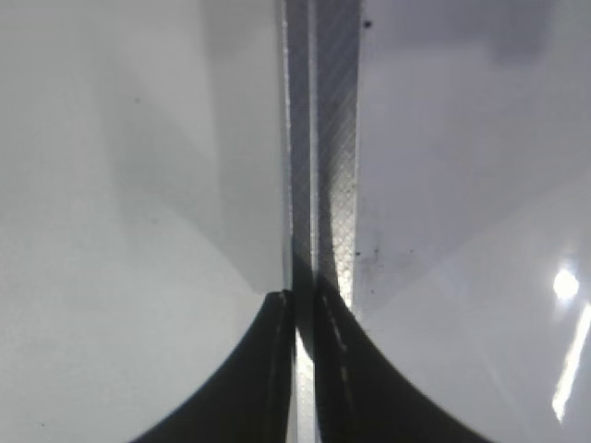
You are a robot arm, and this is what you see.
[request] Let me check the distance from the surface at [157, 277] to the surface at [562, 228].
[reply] ~10.9 centimeters.
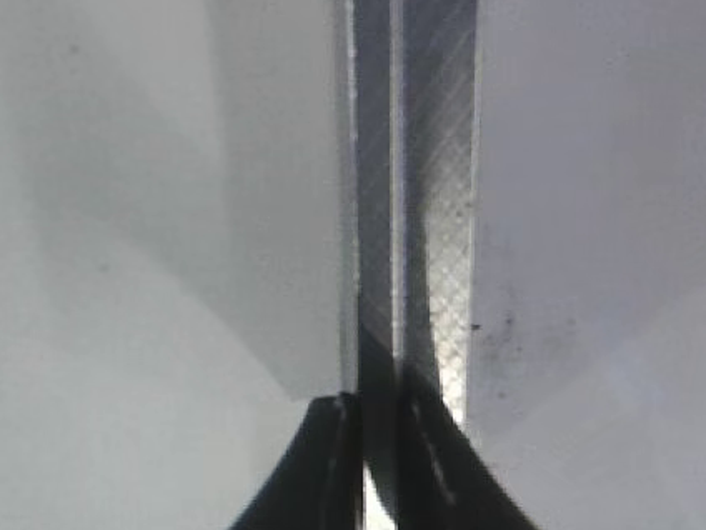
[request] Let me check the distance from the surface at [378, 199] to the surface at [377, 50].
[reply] ~1.9 centimeters.
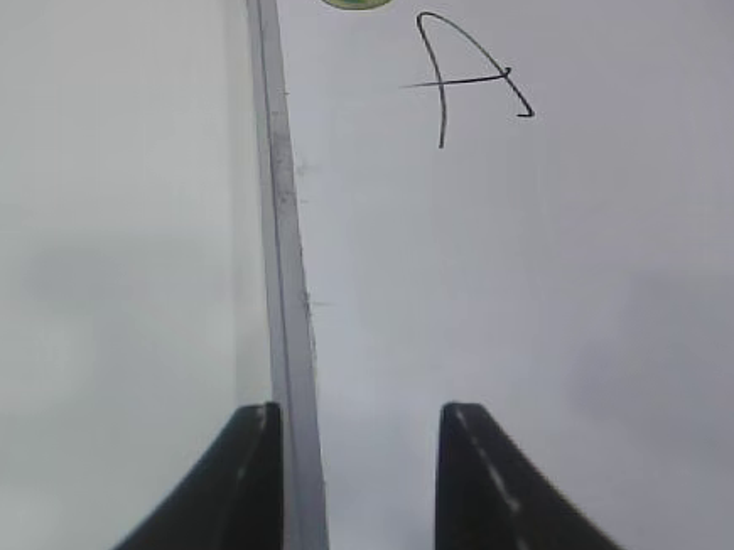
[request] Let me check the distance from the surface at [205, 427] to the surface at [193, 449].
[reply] ~1.0 centimeters.
